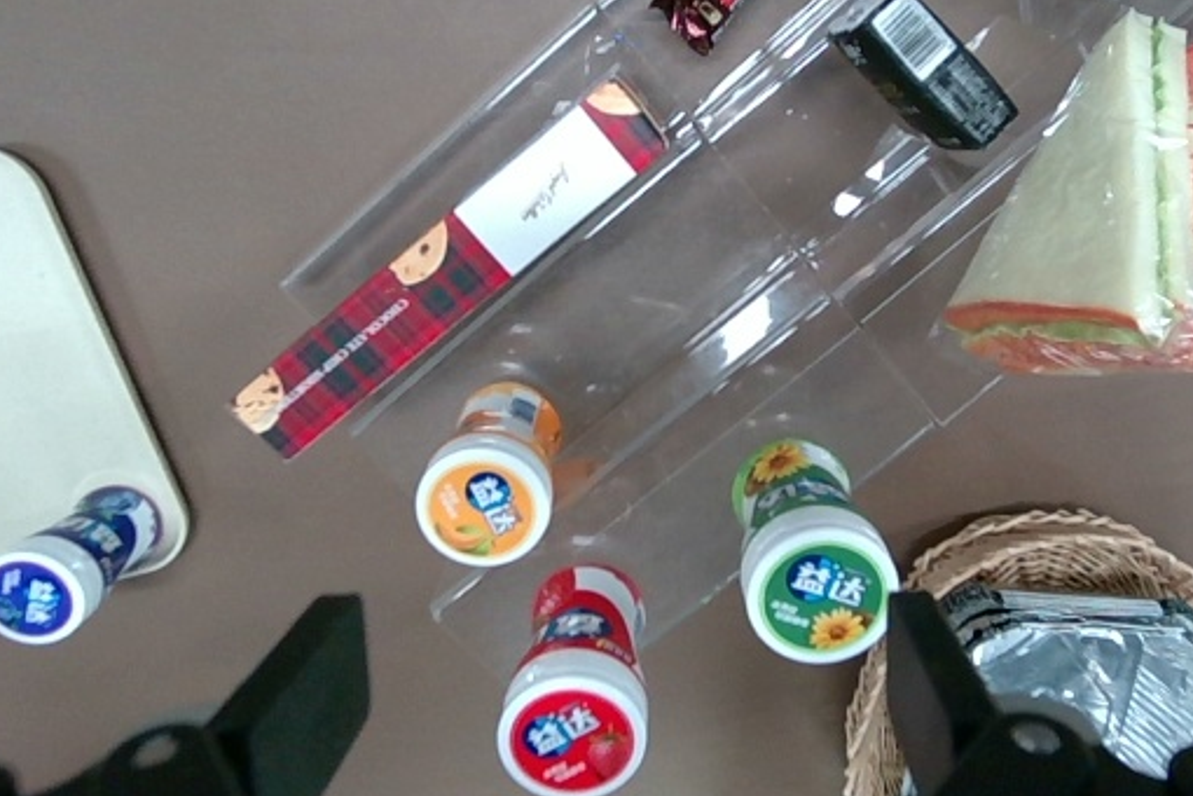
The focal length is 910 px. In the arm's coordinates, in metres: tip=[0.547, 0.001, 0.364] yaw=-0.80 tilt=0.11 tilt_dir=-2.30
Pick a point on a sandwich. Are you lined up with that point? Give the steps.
Sandwich: at (1109, 265)
Spot straight below the gripper: (671, 230)
Offset right in the picture ≈ 0.143 m
Offset up in the picture ≈ 0.025 m (as if seen from straight overhead; perspective puts the point's pixel below the landing spot)
Picture right, in the arm's axes = (cos(yaw), sin(yaw)) = (cos(-0.80), sin(-0.80)) = (0.697, -0.717)
Picture up, in the arm's axes = (-sin(yaw), cos(yaw)) = (0.717, 0.697)
Move = offset right × picture right + offset up × picture up = 0.143 × (0.697, -0.717) + 0.025 × (0.717, 0.697) = (0.118, -0.085) m
New position = tip + move = (0.547, 0.001) + (0.118, -0.085) = (0.665, -0.084) m
Length of the move = √(0.118² + (-0.085)²) = 0.145 m
Lined up (within 0.02 m)? 0.145 ≥ 0.02, so no
